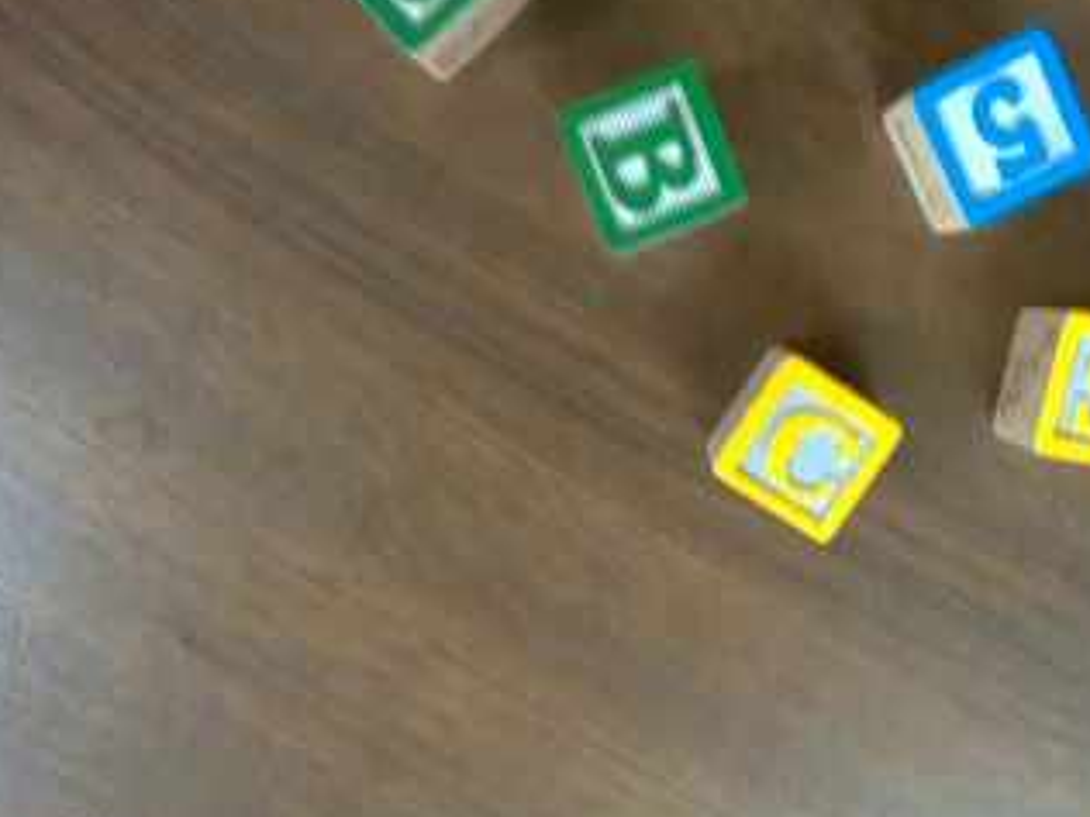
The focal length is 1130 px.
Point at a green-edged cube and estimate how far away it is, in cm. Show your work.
Location: (643, 136)
Endpoints: (624, 88), (683, 228)
Span in pixels = sqrt((683 - 624)^2 + (228 - 88)^2) = 152 px
Actual span ≈ 2.9 cm
Distance from the camera = focal length * actual span / span in pixels = 1130 * 2.9 / 152 = 21.6 cm
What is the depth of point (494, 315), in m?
0.258
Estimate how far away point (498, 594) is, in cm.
27.1
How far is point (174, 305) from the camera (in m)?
0.256
